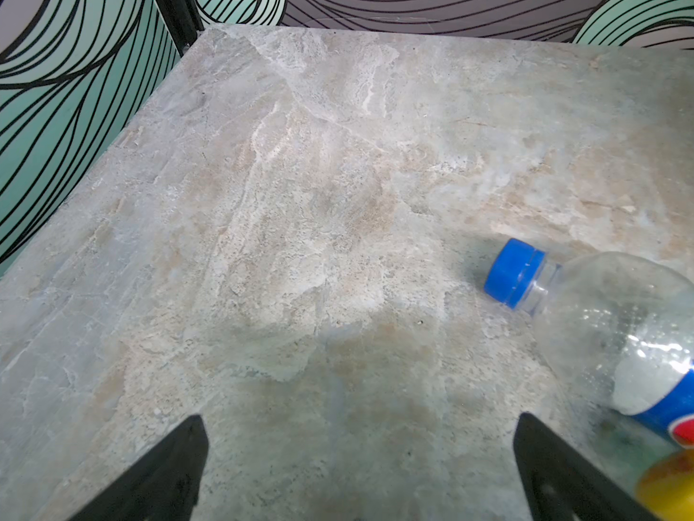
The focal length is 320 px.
Were the yellow cap at 688,488 moved across to the gripper's other side, would it appear right of the gripper in the image?
[A] no
[B] yes
[A]
Hand placement for shoving the yellow cap at 688,488 away from the gripper: right or left side of it, from the camera's view?
[A] left
[B] right
[A]
